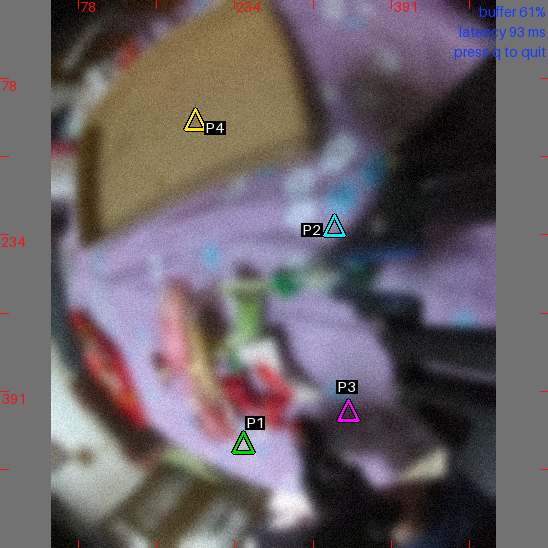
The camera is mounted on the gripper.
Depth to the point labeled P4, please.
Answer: Approximately 13.0cm.
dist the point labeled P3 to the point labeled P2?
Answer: Approximately 16.0cm.
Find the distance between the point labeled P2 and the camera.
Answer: Approximately 12.3cm.
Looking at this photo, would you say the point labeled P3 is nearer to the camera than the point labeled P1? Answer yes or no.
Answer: Yes.
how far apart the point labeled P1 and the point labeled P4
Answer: Approximately 39.3cm.
